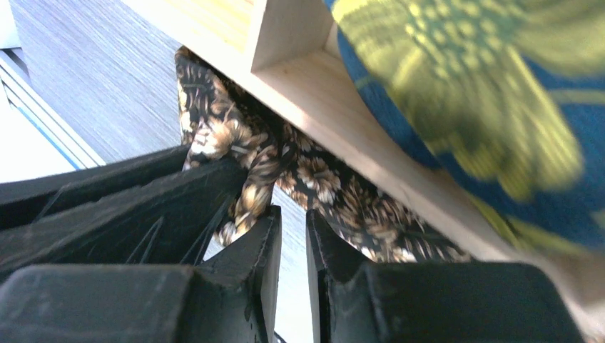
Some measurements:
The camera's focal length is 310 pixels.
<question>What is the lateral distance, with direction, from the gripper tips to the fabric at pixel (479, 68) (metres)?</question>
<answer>right by 0.028 m</answer>
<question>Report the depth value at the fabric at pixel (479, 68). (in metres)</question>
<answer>0.042 m</answer>
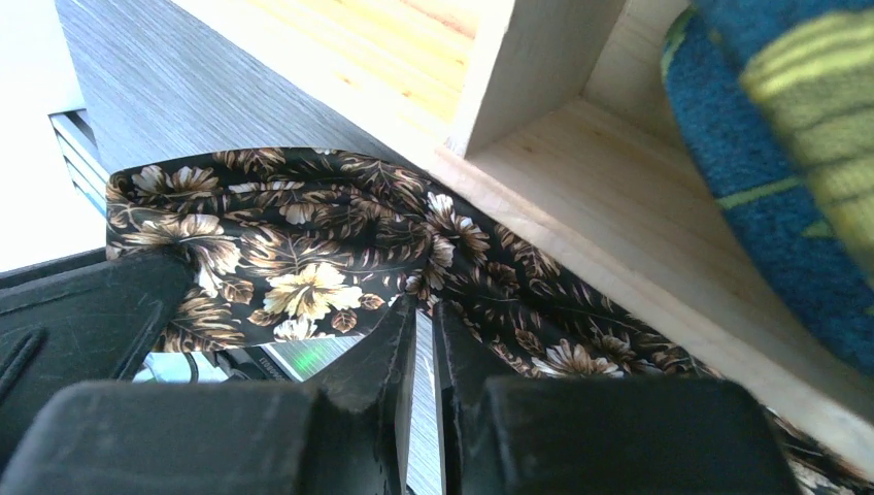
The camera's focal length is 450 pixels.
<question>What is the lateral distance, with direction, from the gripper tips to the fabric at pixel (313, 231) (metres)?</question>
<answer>left by 0.031 m</answer>
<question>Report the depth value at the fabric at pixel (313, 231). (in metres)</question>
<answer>0.130 m</answer>
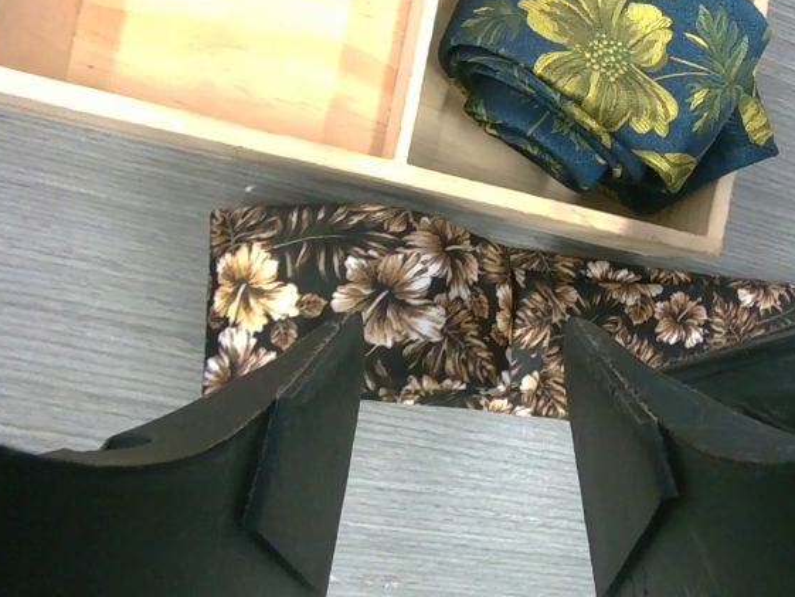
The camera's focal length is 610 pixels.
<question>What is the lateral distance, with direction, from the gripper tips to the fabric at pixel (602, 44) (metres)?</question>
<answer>right by 0.039 m</answer>
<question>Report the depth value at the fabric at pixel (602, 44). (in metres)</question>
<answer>0.170 m</answer>
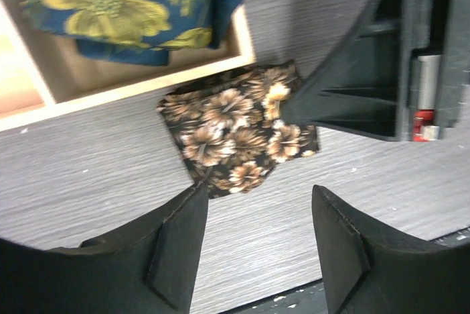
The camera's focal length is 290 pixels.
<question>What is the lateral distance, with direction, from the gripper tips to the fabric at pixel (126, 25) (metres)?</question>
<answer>left by 0.060 m</answer>
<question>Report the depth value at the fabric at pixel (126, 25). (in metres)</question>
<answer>0.130 m</answer>
